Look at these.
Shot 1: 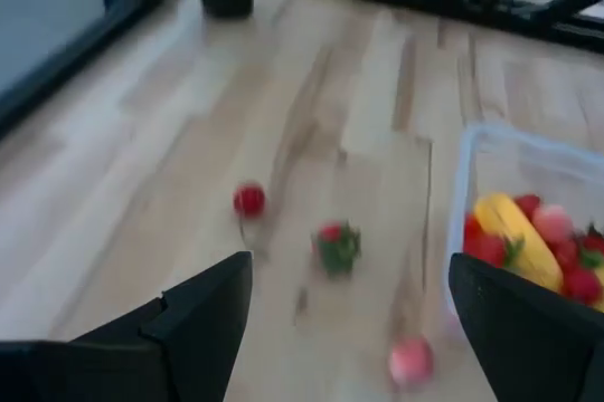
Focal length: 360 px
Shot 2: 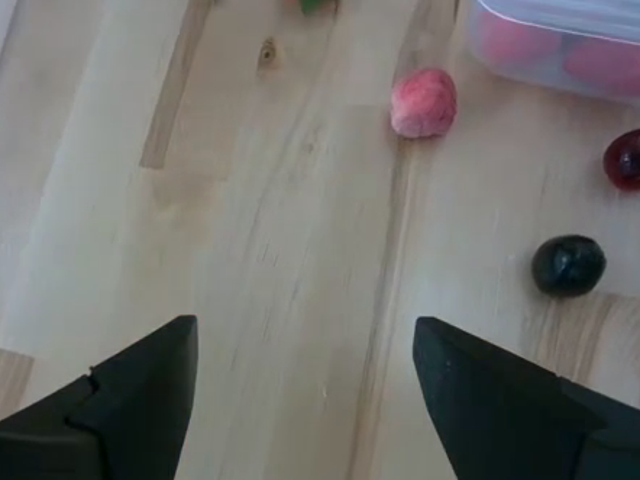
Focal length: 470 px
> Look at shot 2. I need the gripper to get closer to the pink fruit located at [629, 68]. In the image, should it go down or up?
up
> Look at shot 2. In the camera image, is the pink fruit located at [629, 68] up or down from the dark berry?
up
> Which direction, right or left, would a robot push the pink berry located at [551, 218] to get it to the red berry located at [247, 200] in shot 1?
left
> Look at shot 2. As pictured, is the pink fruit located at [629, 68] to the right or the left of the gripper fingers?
right
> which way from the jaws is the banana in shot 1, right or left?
right
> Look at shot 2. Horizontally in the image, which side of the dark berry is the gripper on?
left
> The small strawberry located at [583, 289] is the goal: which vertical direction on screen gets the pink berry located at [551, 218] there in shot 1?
down
